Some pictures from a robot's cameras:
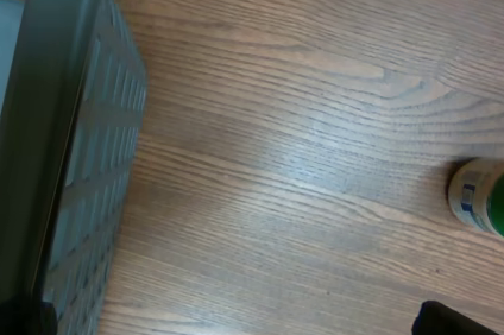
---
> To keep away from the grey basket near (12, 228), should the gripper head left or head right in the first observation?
Right.
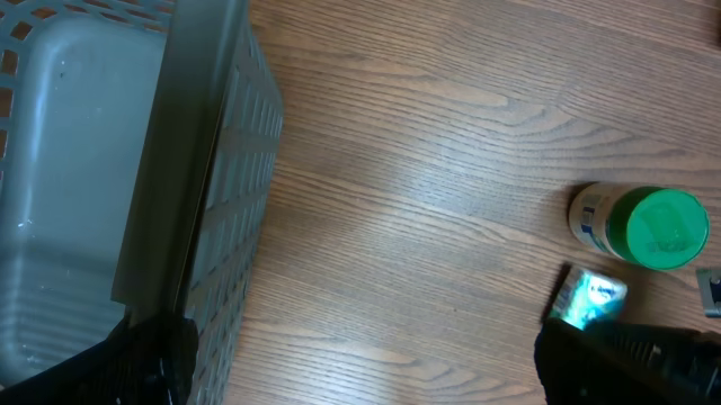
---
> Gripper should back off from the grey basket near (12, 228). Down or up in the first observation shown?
Down.
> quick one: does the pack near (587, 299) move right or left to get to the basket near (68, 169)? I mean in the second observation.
Left.
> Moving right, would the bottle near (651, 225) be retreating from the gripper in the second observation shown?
Yes.
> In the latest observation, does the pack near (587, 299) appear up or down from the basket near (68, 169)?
Down.
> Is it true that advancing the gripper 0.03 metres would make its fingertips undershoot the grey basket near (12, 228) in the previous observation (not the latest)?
No.
